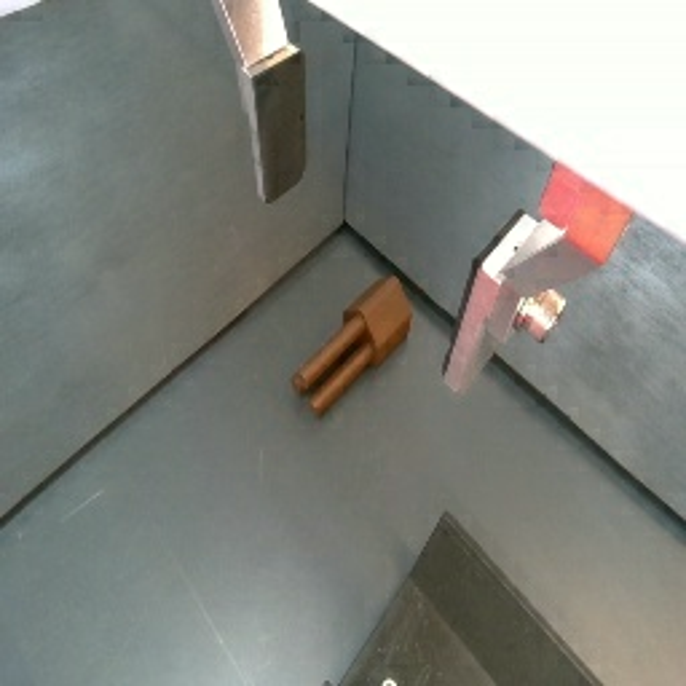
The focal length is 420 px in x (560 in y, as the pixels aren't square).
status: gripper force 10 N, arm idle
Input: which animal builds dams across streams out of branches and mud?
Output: The beaver
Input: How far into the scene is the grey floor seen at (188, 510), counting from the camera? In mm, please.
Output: About 287mm.
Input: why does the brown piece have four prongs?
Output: It actually has two prongs, not four.
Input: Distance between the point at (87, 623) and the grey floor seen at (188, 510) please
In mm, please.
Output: ~75mm
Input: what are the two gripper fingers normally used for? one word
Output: Grasping
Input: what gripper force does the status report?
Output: 10 N
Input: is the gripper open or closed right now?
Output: The gripper is open, with its two fingers spread apart.
